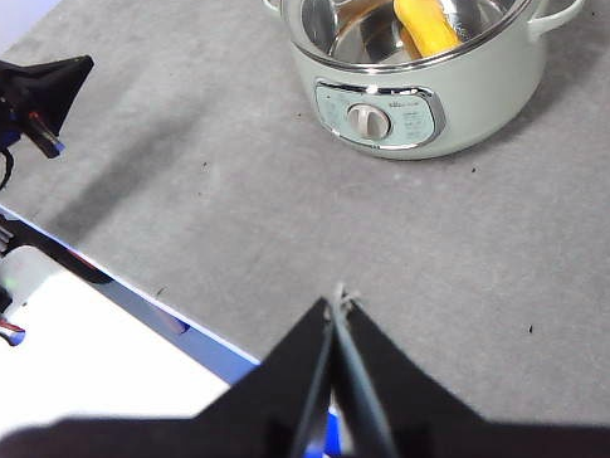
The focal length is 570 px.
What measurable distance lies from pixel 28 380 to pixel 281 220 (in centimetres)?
27.3

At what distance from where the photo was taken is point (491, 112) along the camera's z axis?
48.9cm

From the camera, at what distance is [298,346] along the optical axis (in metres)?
0.103

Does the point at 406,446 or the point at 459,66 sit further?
the point at 459,66

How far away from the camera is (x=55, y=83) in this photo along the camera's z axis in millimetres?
530

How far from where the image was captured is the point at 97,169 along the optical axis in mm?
686

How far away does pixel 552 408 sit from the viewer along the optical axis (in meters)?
0.405

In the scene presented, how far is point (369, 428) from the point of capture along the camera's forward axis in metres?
0.089

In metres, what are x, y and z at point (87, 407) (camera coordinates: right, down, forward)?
(-0.190, 0.155, 0.521)

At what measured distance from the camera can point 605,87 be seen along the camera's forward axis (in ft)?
1.732

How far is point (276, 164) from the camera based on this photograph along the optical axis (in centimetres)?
60.7

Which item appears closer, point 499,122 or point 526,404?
point 526,404

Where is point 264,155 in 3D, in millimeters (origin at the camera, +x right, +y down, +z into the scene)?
(-44, -81, 619)

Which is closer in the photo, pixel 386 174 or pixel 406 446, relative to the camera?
pixel 406 446

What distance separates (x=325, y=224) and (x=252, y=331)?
12.1cm

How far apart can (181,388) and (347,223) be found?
20.8 centimetres

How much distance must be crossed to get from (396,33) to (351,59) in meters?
0.056

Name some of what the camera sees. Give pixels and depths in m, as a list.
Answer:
- yellow corn [428, 16]: 0.527 m
- pot [413, 89]: 0.450 m
